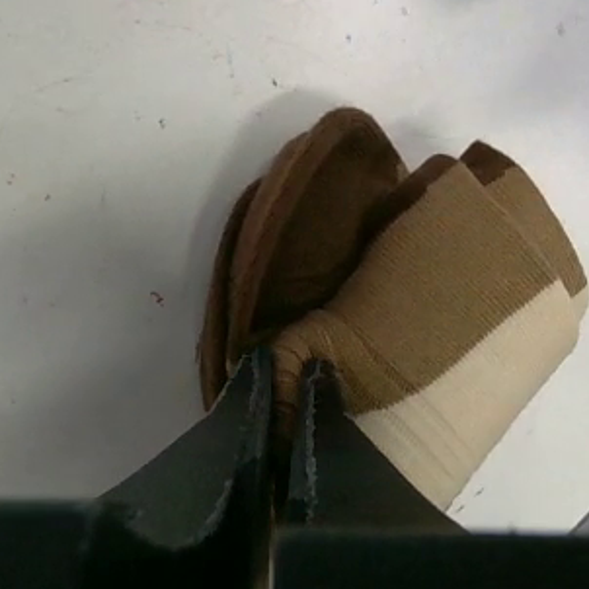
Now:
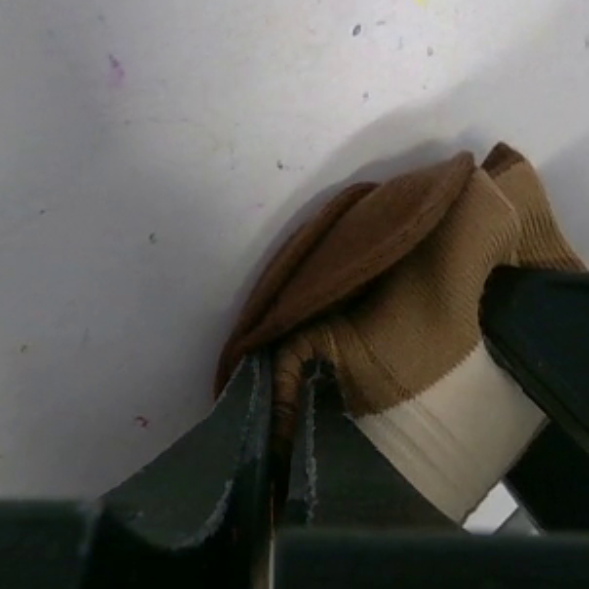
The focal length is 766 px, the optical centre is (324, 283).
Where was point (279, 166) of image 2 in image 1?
[274, 83]
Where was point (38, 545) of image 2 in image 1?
on the gripper
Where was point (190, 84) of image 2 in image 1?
[190, 0]
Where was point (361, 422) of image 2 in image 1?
moved
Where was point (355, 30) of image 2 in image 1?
out of view
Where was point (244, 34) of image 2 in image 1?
out of view
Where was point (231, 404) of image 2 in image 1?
on the gripper
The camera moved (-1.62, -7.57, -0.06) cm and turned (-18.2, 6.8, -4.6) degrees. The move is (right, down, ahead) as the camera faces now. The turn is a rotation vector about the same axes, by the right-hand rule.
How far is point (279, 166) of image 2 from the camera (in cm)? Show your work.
In image 1: (274, 83)
Lens distortion: small
With the camera's turn undone = (274, 83) rotated by (18.2, -6.8, 4.6) degrees = (196, -225)
Shift in y = -225 - 166 = -391 px
Pixels from centre = -225 - 283 = -508 px
Depth = (focal length * move down - pixels from centre * move ahead) / shift = (766 * (-7.57) - (-508) * (-0.06)) / (-391) = (-5798.62 - 30.48) / (-391) = -5829.1 / (-391) = 14.9 cm
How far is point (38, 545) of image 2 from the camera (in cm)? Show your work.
In image 1: it moves with the camera, so can't triangulate
Depth by eye: about 3.2 cm
